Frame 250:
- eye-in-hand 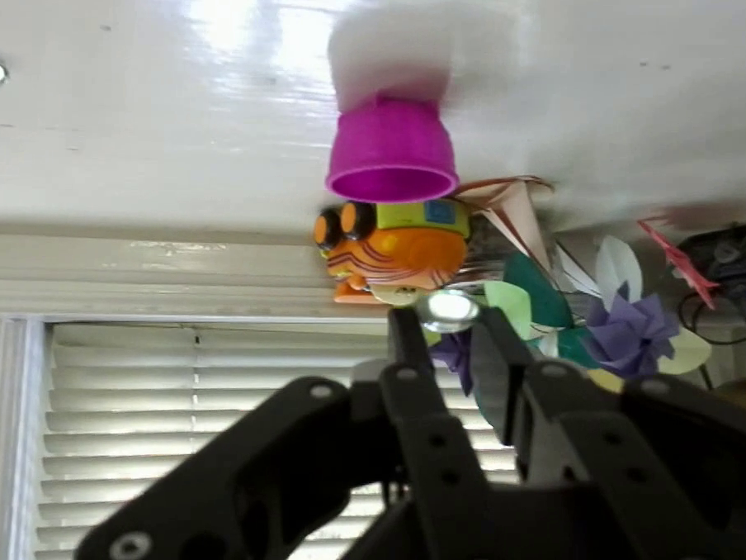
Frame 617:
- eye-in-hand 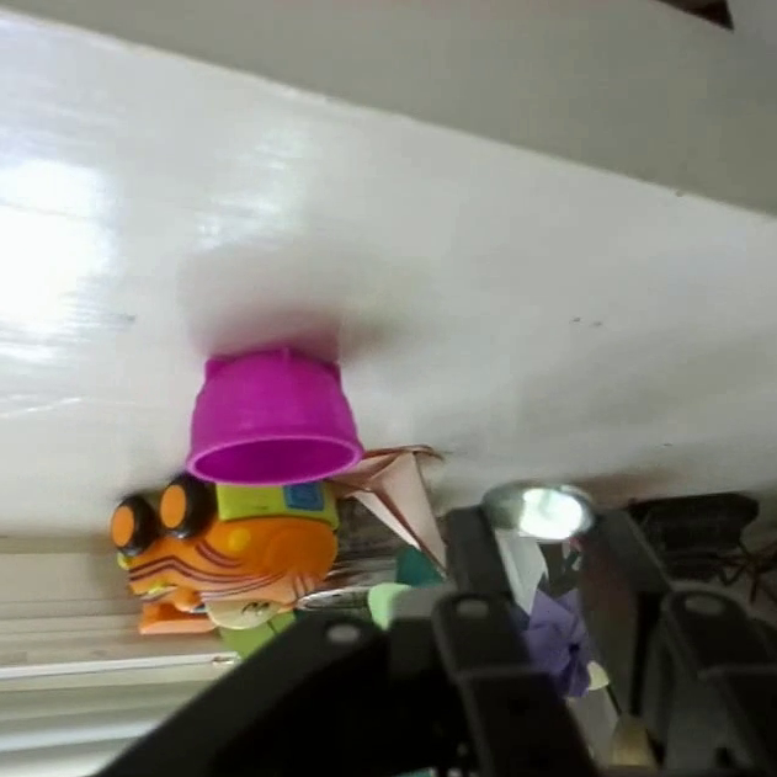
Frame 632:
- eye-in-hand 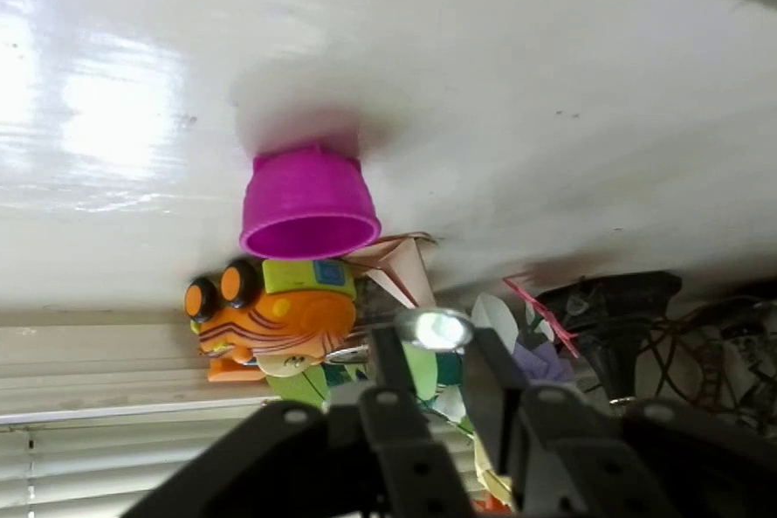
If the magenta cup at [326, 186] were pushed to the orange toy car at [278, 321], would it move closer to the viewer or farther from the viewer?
farther
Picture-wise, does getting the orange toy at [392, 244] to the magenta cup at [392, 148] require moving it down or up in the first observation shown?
up
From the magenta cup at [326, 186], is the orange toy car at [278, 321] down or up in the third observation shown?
down
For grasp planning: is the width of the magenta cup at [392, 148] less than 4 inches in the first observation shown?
yes
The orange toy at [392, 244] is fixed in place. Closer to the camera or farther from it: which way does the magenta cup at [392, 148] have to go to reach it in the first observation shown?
farther
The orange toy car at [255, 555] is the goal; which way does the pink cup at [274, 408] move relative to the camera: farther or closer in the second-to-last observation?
farther
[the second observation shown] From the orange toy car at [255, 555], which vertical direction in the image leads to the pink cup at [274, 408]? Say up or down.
up
